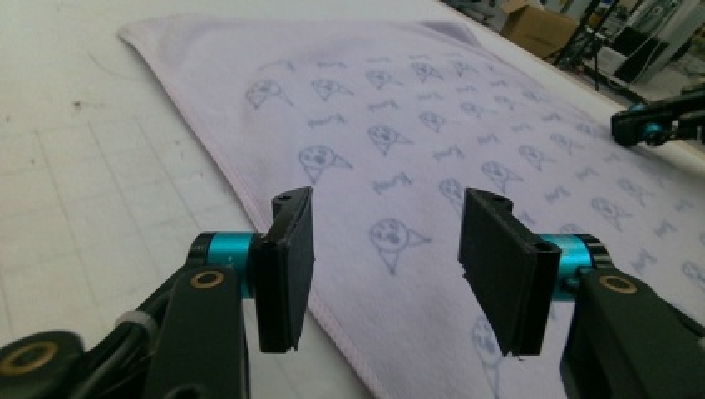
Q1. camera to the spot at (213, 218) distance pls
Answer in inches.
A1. approximately 5.9 inches

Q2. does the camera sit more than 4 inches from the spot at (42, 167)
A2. yep

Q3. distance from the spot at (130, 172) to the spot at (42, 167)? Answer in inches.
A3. approximately 1.2 inches

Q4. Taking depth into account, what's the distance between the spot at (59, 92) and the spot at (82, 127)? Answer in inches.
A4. approximately 1.2 inches

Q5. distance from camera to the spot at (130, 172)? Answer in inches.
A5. approximately 6.1 inches

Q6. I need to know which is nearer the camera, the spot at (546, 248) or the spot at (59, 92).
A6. the spot at (546, 248)

